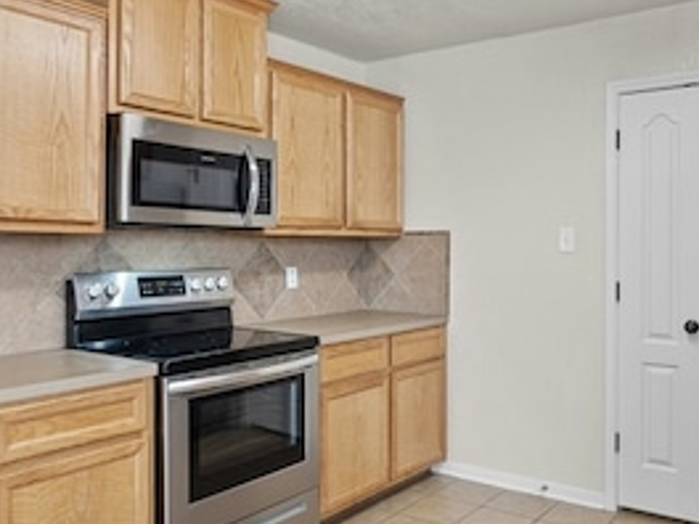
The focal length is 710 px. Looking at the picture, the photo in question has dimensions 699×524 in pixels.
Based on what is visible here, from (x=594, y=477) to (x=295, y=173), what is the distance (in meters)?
2.11

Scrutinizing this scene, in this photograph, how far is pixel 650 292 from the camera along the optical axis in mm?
3229

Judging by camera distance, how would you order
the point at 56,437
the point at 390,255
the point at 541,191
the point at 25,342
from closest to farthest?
the point at 56,437, the point at 25,342, the point at 541,191, the point at 390,255

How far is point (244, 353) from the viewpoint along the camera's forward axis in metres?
2.78

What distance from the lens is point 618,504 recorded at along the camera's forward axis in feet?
11.0

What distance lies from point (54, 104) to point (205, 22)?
0.72 m

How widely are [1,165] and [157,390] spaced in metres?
0.88

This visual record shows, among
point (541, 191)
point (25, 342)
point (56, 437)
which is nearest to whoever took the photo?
point (56, 437)

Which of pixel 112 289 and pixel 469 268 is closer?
pixel 112 289

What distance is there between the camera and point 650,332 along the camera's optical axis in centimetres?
324

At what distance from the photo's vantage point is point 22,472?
7.24ft

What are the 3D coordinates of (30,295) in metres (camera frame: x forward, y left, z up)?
(2.81, 1.15, -0.12)

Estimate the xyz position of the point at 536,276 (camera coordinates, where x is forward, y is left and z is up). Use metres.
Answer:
(3.64, -1.00, -0.07)

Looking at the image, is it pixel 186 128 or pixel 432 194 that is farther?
pixel 432 194

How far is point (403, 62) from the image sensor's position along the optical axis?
4173 millimetres

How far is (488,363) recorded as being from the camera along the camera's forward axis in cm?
383

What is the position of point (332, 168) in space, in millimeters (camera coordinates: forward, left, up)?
(3721, 63, 492)

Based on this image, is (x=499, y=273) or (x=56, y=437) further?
(x=499, y=273)

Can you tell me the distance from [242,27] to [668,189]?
80.7 inches

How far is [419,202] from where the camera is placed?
4135 millimetres

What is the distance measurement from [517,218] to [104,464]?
2292 millimetres

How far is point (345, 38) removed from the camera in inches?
152

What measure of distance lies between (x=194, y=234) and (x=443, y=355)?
1521mm
